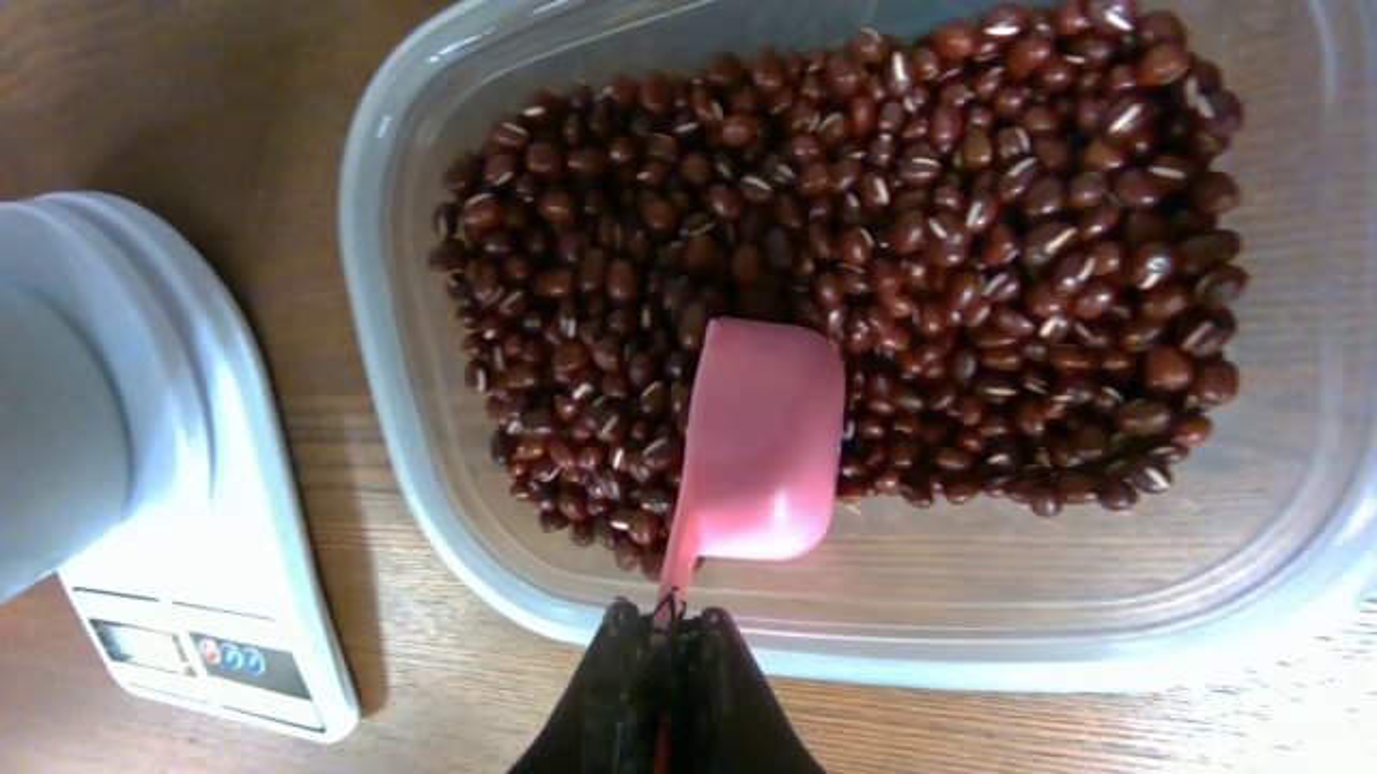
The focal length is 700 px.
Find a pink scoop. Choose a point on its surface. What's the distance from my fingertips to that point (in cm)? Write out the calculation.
Where the fingertips would meet: at (680, 642), depth ≈ 9.5 cm
Pink scoop: at (762, 443), depth ≈ 11.1 cm
Forward = object depth − fingertip depth = 11.1 − 9.5 = 1.6 cm
Right of the fingertips ≈ 1.3 cm
Down from the fingertips ≈ -2.6 cm
Straight-line distance = √(forward² + right² + down²) = √(1.6² + 1.3² + (-2.6)²) = 3.3 cm
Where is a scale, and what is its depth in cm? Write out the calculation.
Position in the image: (194, 590)
Opposite edges: (84, 195), (230, 719)
Size in the image = √((230 − 84)² + (719 − 195)²) = 544 px
Physical size ≈ 22.1 cm
Depth = focal length × physical size ÷ size in the image = 700 × 22.1 ÷ 544 = 28.4 cm
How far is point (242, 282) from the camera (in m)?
0.26
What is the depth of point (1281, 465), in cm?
14.5
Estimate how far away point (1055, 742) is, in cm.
17.7
